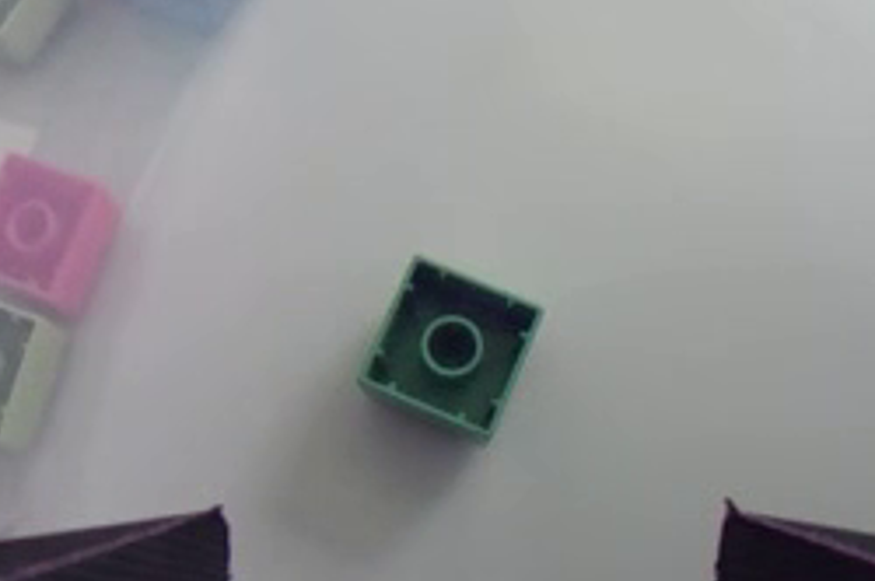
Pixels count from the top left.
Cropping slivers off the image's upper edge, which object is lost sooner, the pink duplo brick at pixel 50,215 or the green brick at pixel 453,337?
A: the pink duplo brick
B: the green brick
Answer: A
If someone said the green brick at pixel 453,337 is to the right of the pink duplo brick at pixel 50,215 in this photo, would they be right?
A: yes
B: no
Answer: A
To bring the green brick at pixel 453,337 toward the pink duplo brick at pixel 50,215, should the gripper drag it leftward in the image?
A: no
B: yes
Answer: B
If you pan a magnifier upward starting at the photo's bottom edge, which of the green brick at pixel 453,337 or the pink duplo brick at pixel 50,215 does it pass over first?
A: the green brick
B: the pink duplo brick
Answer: A
